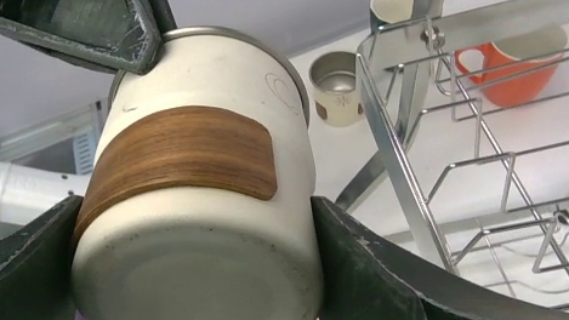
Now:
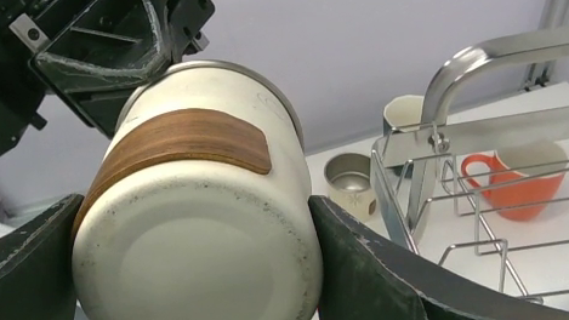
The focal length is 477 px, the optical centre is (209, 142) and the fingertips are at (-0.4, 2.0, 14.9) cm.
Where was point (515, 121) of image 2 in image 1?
[519, 6]
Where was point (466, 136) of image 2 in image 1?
[464, 27]
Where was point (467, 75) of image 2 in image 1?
out of view
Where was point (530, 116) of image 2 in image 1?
out of view
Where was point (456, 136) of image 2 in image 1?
[453, 28]
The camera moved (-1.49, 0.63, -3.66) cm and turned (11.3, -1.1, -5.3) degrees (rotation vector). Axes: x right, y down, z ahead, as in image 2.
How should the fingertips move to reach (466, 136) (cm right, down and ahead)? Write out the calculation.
Match in image 1: (464, 27)
Lens distortion: small
Corrected for the turn = (464, 27) rotated by (-11.3, 1.1, 5.3) degrees = (475, 146)
Parallax in y = 146 - 136 = 10 px
Pixels from centre = 146 - 142 = 4 px
Depth = (focal length × move down - pixels from centre × move ahead) / parallax = (477 × 0.63 - 4 × (-3.66)) / 10 = (300.51 - (-14.64)) / 10 = 315.15 / 10 = 31.5 cm
Right of the camera ≈ 17.1 cm
Down from the camera ≈ -0.4 cm
Offset = (right, down, depth) - fingertips = (17.1, -0.4, 31.5) - (-0.4, 2.0, 14.9) = (17.5, -2.4, 16.6) cm
Between the fingers? no
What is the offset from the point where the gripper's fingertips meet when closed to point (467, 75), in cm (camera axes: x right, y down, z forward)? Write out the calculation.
Match in image 1: out of view, so can't triangulate
Depth ≈ 28.4 cm
Right of the camera = (x - centre x) × depth / focal length = (467 - 209) × 28.4 / 477 = 15.4 cm
Down from the camera = (y - centre y) × depth / focal length = (75 - 142) × 28.4 / 477 = -4.0 cm
Offset = (right, down, depth) - fingertips = (15.4, -4.0, 28.4) - (-0.4, 2.0, 14.9) = (15.8, -6.0, 13.5) cm
Between the fingers? no
